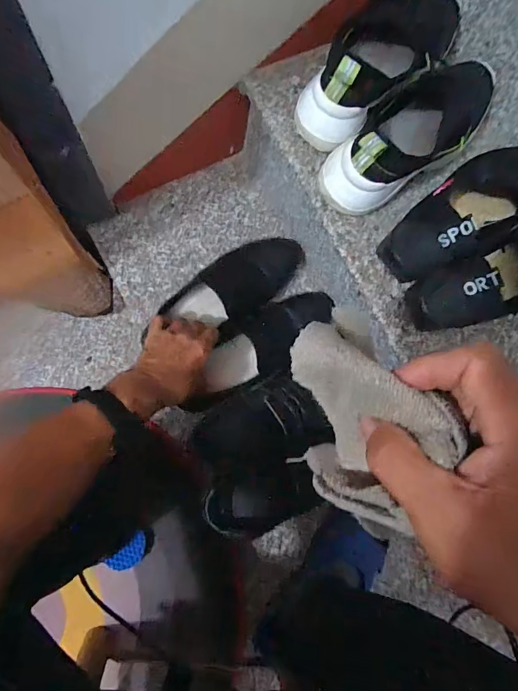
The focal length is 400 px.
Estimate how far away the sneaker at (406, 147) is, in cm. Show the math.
Opposite edges: (320, 193), (494, 74)
Real size parallel to the image plane ~ 25.1 cm
Apparent size = sqrt((494 - 320)**2 + (193 - 74)**2) = 211 px
Depth = focal length * real size / apparent size = 400 * 25.1 / 211 = 47.6 cm
